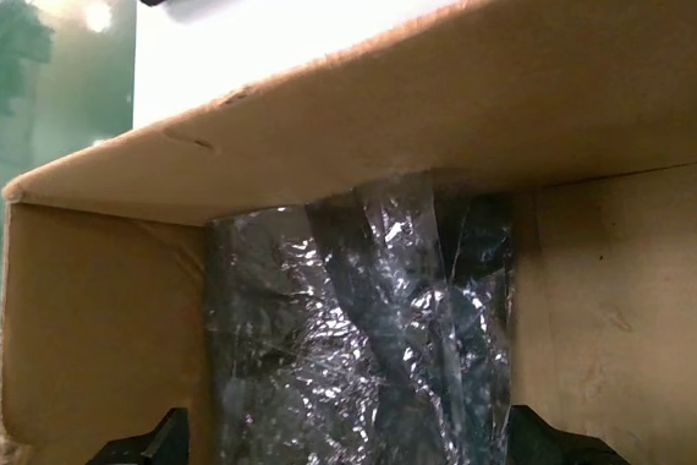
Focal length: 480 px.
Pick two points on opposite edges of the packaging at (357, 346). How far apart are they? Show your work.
True size ≈ 16.1 cm
Opposite edges: (207, 348), (509, 344)
Size in the image = √((509 − 207)² + (348 − 344)²) = 302 px
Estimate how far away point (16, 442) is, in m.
0.19
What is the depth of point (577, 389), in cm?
21.3
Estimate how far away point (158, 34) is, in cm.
43.3
